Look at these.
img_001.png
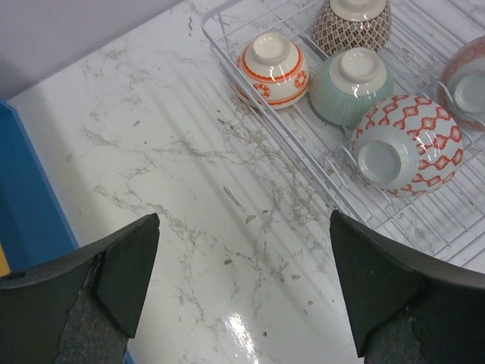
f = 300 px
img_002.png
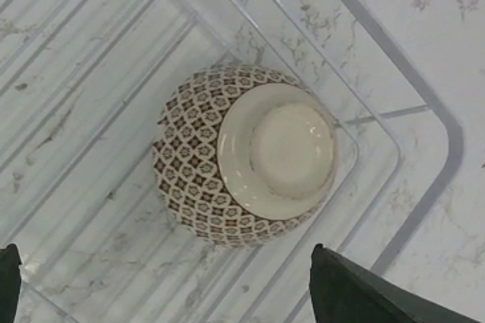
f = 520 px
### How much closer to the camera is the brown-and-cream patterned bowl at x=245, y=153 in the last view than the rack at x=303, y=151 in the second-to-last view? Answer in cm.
13.2 centimetres.

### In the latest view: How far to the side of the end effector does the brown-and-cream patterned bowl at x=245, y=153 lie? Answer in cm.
Right by 4.1 centimetres.

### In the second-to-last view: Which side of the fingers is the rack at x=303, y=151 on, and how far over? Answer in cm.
Right by 7.7 centimetres.

